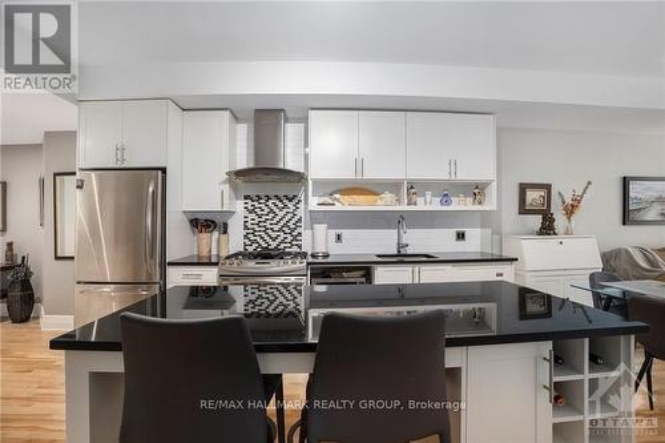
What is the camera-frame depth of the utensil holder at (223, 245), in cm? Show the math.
Edges: (223, 233), (222, 257)
Physical size parallel to the image plane ≈ 24.1 cm
Size in pixels = sqrt((223 - 222)^2 + (257 - 233)^2) = 24 px
Focal length ≈ 350 px
Distance = focal length * physical size / size in pixels = 350 * 24.1 / 24 = 351.5 cm
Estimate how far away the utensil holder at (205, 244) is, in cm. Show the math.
Edges: (204, 232), (204, 257)
Physical size parallel to the image plane ≈ 25.3 cm
Size in pixels = 257 - 232 = 25 px
Distance = focal length * physical size / size in pixels = 350 * 25.3 / 25 = 354.2 cm
